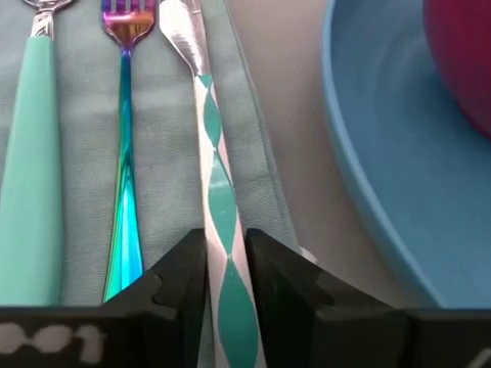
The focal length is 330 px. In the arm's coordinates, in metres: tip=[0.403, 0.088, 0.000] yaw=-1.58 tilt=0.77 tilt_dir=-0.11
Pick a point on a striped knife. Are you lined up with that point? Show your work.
Striped knife: pixel (216, 184)
Going straight down, the gripper lands at: (228, 244)
Gap right in the image: about -0.005 m
Gap up in the image: about 0.016 m
Image right, in the arm's axes = (cos(yaw), sin(yaw)) = (cos(-1.58), sin(-1.58)) = (-0.009, -1.000)
Image up, in the arm's axes = (-sin(yaw), cos(yaw)) = (1.000, -0.009)
Move = gap right * image right + gap up * image up = -0.005 * (-0.009, -1.000) + 0.016 * (1.000, -0.009) = (0.016, 0.005) m
Target = tip + move = (0.403, 0.088) + (0.016, 0.005) = (0.419, 0.093) m
Length of the move = sqrt(0.016^2 + 0.005^2) = 0.017 m
Lined up (within 0.02 m)? 0.017 < 0.02, so yes
